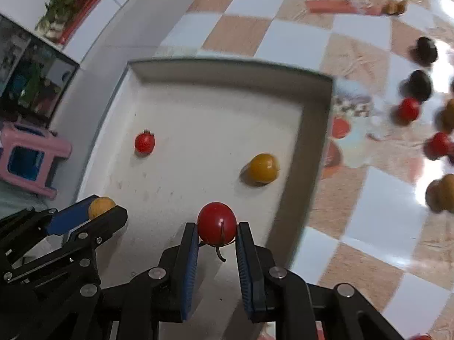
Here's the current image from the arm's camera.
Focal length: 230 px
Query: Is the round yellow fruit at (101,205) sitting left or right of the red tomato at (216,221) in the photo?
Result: Left
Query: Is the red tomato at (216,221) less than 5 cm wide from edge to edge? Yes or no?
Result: Yes
